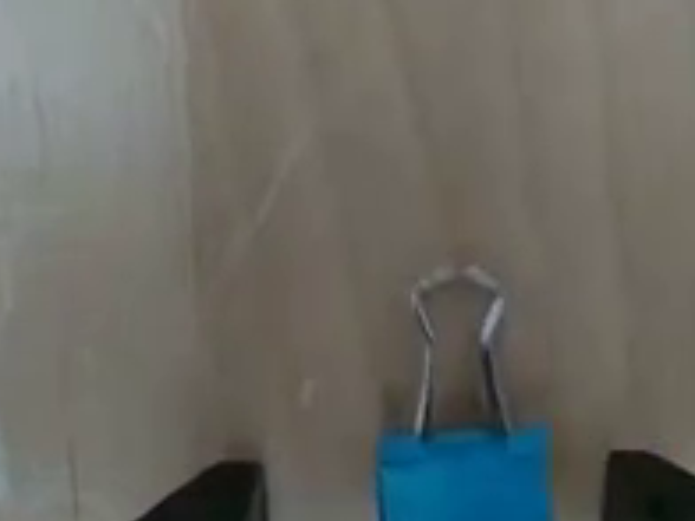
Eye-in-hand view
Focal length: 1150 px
How much distance separates the camera from the blue clip located at column 462, row 483?
A. 0.05 m
B. 0.19 m
C. 0.10 m
C.
Along the viewing direction, how far away is the spot at column 579, row 267?
A. 0.46 m
B. 0.28 m
C. 0.17 m
D. 0.10 m
D.
Q: distance between the spot at column 264, row 69 and the blue clip located at column 462, row 483?
A. 0.08 m
B. 0.16 m
C. 0.04 m
D. 0.02 m
C.
is the camera less than 0.06 m away from the spot at column 491, row 391
A. Yes
B. No
B.
